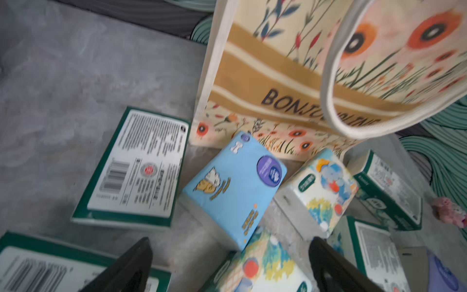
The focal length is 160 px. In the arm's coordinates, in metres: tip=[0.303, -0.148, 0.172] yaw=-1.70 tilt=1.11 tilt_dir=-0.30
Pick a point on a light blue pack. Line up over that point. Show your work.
Light blue pack: pixel (227, 196)
Spot straight below the gripper: (191, 257)
Error right in the picture ≈ 0.029 m
Error up in the picture ≈ 0.060 m
Picture right, in the arm's axes = (cos(yaw), sin(yaw)) = (cos(-1.70), sin(-1.70)) = (-0.129, -0.992)
Picture up, in the arm's axes = (-sin(yaw), cos(yaw)) = (0.992, -0.129)
Move = error right * picture right + error up * picture up = 0.029 * (-0.129, -0.992) + 0.060 * (0.992, -0.129) = (0.056, -0.037) m
Target = tip + move = (0.303, -0.148) + (0.056, -0.037) = (0.359, -0.185) m
Distance to move = sqrt(0.056^2 + (-0.037)^2) = 0.067 m
Lined up before moving (within 0.02 m)? 0.067 >= 0.02, so no
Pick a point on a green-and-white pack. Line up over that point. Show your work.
Green-and-white pack: pixel (130, 192)
Spot straight below the gripper: (191, 257)
Error right in the picture ≈ -0.080 m
Error up in the picture ≈ 0.051 m
Picture right, in the arm's axes = (cos(yaw), sin(yaw)) = (cos(-1.70), sin(-1.70)) = (-0.129, -0.992)
Picture up, in the arm's axes = (-sin(yaw), cos(yaw)) = (0.992, -0.129)
Move = error right * picture right + error up * picture up = -0.080 * (-0.129, -0.992) + 0.051 * (0.992, -0.129) = (0.061, 0.073) m
Target = tip + move = (0.303, -0.148) + (0.061, 0.073) = (0.364, -0.075) m
Distance to move = sqrt(0.061^2 + 0.073^2) = 0.095 m
Lined up before moving (within 0.02 m)? 0.095 >= 0.02, so no
